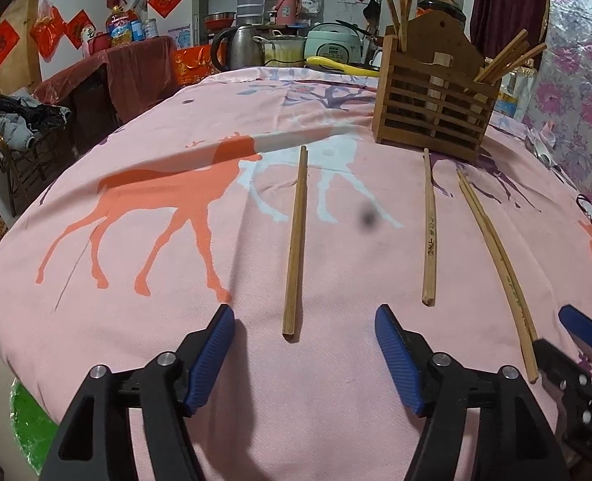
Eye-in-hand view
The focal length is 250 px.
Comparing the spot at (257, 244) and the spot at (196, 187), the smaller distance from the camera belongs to the spot at (257, 244).
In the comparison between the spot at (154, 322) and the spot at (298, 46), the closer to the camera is the spot at (154, 322).
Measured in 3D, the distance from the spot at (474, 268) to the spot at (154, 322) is 21 cm.
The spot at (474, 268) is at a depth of 15 cm.
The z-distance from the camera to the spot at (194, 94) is 44 cm.
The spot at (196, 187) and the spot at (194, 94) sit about 38 cm from each other.
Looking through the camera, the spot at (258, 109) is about 34 cm away.
